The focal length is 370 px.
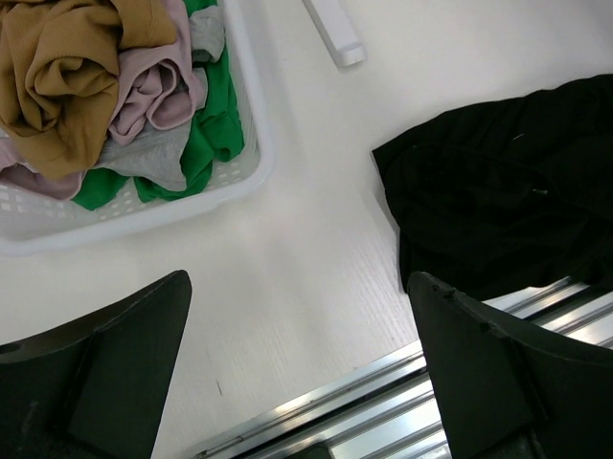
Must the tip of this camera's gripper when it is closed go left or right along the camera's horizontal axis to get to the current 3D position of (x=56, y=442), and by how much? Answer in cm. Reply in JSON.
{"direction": "left", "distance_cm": 4.7}

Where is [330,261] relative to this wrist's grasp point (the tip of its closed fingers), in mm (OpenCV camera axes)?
(27, 11, 253)

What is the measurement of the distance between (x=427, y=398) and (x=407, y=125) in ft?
0.965

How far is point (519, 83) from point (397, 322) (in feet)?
1.008

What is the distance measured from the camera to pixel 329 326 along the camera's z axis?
1.286 feet

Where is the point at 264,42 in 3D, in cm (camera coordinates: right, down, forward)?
(-5.2, -23.0, 44.7)

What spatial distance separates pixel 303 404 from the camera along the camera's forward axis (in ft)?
1.252

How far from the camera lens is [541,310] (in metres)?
0.389

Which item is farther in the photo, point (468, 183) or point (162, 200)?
point (162, 200)

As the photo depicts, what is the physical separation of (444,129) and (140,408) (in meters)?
0.395

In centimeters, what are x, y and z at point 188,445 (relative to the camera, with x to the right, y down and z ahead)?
(-12.3, 21.8, 37.9)

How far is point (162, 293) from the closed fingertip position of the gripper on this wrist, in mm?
54

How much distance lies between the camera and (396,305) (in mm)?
392

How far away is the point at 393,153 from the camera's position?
0.411 m

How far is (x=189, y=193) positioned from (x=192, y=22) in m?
0.165

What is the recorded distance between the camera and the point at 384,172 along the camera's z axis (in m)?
0.408

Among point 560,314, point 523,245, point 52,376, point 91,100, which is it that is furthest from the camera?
point 560,314

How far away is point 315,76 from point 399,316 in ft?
0.953

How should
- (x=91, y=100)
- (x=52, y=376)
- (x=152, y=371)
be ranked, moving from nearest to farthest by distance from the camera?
(x=52, y=376), (x=152, y=371), (x=91, y=100)

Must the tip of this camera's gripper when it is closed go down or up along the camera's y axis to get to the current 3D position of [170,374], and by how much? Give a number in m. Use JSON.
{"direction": "down", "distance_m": 0.030}

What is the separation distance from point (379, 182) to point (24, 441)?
1.259 feet

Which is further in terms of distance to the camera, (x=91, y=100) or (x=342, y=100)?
(x=342, y=100)

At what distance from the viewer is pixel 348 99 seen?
43.1 cm

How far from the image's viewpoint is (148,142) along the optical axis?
35.1 cm

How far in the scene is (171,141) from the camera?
0.347 m

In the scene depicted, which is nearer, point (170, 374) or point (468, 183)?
point (170, 374)

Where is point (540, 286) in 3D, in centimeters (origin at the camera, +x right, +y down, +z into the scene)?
(23.5, 5.4, 37.3)
